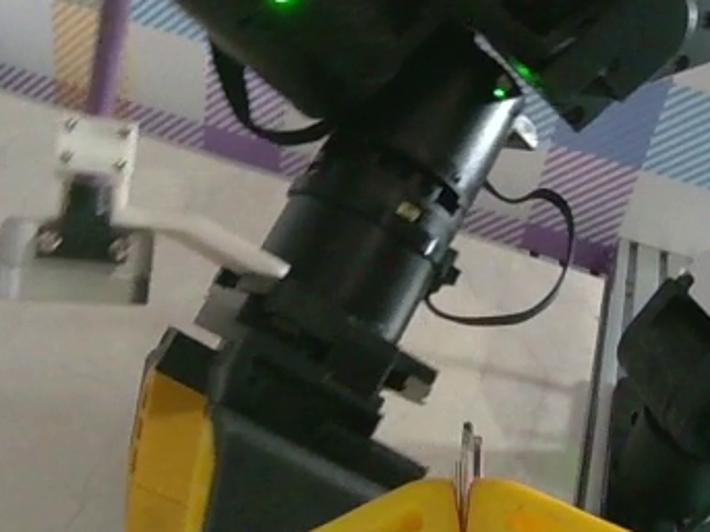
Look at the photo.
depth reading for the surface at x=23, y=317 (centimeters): 57.8
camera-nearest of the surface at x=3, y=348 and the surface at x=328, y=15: surface at x=328, y=15
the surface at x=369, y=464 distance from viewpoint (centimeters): 22.1
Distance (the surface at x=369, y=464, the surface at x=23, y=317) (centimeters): 42.2
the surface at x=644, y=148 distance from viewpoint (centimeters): 72.2
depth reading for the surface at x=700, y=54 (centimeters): 25.8
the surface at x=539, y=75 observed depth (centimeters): 24.1
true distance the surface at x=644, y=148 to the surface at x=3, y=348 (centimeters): 54.3
